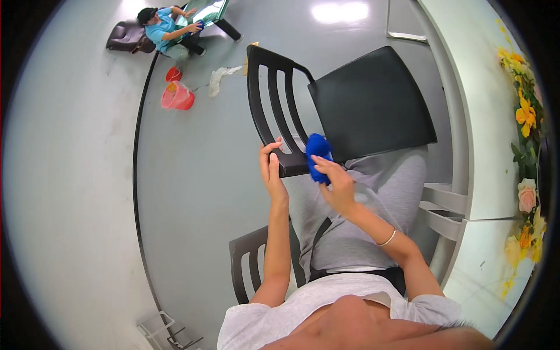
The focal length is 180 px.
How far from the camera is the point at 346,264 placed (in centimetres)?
39.2

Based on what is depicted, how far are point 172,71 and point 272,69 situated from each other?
165.3 cm

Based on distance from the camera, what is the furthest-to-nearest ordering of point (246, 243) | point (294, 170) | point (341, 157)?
point (341, 157), point (246, 243), point (294, 170)

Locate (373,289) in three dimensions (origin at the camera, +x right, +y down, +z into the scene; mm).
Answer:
(170, 198, 234)

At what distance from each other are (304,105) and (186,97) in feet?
3.309

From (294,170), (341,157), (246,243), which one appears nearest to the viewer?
(294,170)

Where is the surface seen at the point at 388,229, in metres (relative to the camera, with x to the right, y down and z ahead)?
(0.256, 0.122, 0.343)

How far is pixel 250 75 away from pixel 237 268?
51.1 centimetres

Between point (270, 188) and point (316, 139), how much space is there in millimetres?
171

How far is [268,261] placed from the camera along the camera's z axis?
397 mm

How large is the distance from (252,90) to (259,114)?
7.0 centimetres

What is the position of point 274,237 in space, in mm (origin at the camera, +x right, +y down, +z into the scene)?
(-7, 139, 394)

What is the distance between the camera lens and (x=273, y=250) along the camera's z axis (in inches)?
15.54

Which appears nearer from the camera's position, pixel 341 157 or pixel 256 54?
pixel 256 54

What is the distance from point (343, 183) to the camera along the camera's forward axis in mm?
363

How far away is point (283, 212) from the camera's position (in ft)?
1.275

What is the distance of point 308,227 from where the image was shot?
0.530 meters

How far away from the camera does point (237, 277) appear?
0.434m

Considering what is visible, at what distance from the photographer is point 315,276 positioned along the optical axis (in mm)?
401

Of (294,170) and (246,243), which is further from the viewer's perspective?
(246,243)

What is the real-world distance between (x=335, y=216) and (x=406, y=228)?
24.0cm

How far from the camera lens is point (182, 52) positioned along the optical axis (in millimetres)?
1200
